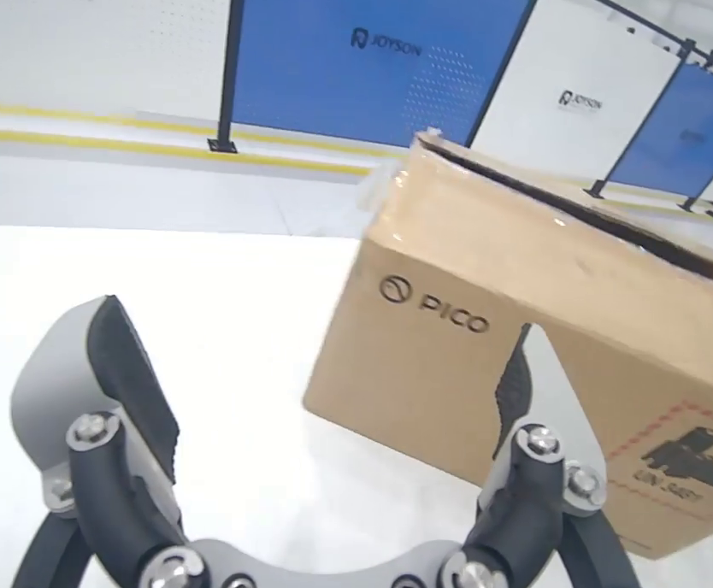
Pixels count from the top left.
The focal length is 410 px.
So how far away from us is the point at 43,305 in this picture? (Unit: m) 0.32 m
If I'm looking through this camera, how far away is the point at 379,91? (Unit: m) 2.18 m
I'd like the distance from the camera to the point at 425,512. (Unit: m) 0.29 m
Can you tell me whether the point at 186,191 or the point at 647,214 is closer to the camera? the point at 186,191
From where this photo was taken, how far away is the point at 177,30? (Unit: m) 1.66 m
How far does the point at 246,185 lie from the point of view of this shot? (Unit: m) 1.84 m
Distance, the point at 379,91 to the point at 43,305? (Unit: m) 2.19 m
